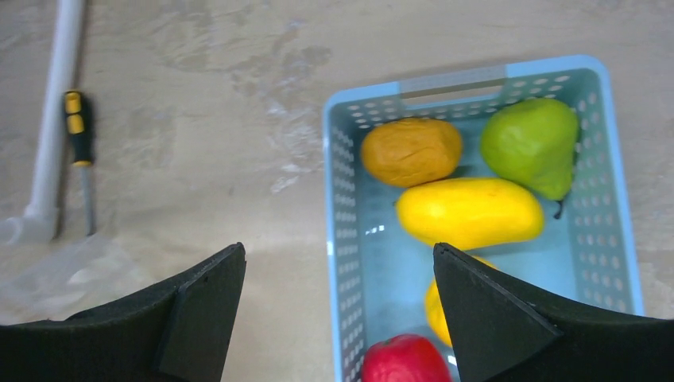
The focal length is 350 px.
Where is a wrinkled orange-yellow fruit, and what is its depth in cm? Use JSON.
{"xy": [412, 146], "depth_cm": 29.4}
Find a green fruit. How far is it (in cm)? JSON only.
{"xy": [529, 135], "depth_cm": 25.7}
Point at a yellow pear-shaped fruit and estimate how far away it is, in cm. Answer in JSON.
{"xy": [471, 212], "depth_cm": 27.8}
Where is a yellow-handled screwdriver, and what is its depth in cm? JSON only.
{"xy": [78, 109], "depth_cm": 44.1}
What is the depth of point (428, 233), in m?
0.293
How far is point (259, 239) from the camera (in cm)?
38.4
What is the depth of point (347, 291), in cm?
29.8
